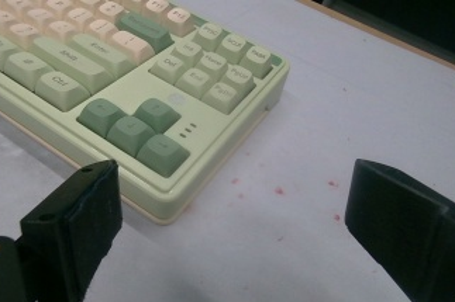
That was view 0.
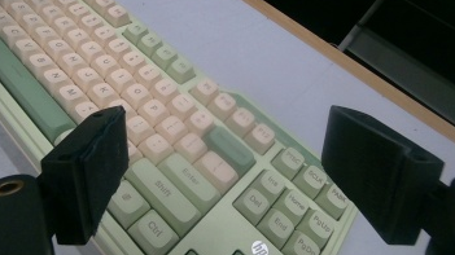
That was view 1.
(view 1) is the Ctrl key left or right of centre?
left
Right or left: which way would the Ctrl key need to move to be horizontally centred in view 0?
right
